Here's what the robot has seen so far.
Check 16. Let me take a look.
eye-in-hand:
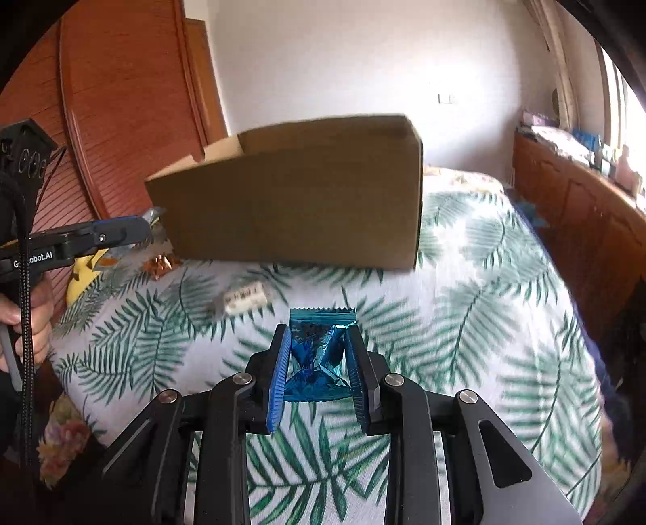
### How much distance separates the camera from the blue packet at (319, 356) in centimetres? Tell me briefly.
The blue packet at (319, 356) sits 10.8cm from the camera.

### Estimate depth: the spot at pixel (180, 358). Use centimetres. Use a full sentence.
The estimated depth of the spot at pixel (180, 358) from the camera is 18.2cm.

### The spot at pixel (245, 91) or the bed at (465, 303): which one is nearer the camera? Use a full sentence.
Of the spot at pixel (245, 91) and the bed at (465, 303), the shallower in depth is the bed at (465, 303).

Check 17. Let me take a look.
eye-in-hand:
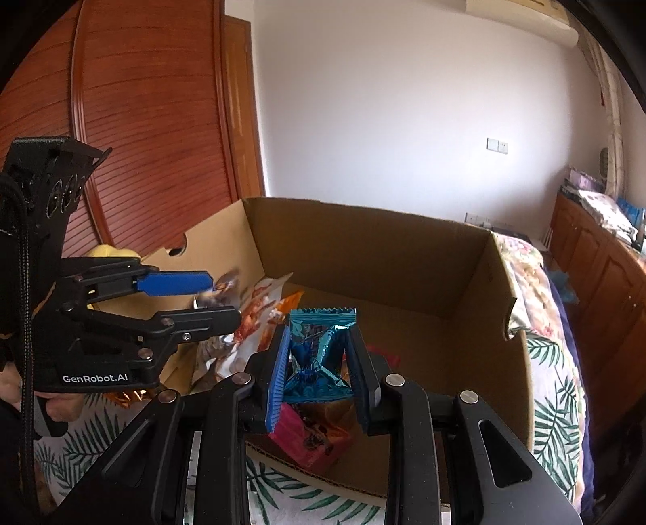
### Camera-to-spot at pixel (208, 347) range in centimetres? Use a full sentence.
Looking through the camera, the spot at pixel (208, 347) is about 21.1cm away.

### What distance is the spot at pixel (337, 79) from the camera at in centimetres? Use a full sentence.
From the viewpoint of this photo, the spot at pixel (337, 79) is 147.1cm away.

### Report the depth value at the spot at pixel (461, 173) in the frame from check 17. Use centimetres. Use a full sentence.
In camera coordinates, the spot at pixel (461, 173) in the frame from check 17 has a depth of 149.6cm.

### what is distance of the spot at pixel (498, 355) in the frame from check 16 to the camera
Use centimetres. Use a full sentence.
Relative to the camera, the spot at pixel (498, 355) in the frame from check 16 sits at a depth of 13.9cm.

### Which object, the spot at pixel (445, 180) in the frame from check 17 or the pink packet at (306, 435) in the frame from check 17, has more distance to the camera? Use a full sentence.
Given the spot at pixel (445, 180) in the frame from check 17 and the pink packet at (306, 435) in the frame from check 17, the farther one from the lens is the spot at pixel (445, 180) in the frame from check 17.

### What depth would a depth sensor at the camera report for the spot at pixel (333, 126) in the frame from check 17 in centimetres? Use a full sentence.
By my estimate, the spot at pixel (333, 126) in the frame from check 17 is 171.0cm from the camera.

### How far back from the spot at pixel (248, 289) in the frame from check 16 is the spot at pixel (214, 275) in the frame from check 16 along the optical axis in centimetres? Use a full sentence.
From the camera, the spot at pixel (214, 275) in the frame from check 16 is more distant than the spot at pixel (248, 289) in the frame from check 16 by 5.0cm.

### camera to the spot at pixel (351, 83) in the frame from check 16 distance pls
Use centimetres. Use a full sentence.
Seen from the camera, the spot at pixel (351, 83) in the frame from check 16 lies at a depth of 151.5cm.

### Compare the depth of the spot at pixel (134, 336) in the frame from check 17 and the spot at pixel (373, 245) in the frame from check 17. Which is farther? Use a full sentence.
Comparing how far the spot at pixel (134, 336) in the frame from check 17 and the spot at pixel (373, 245) in the frame from check 17 are from the camera, the farther is the spot at pixel (373, 245) in the frame from check 17.

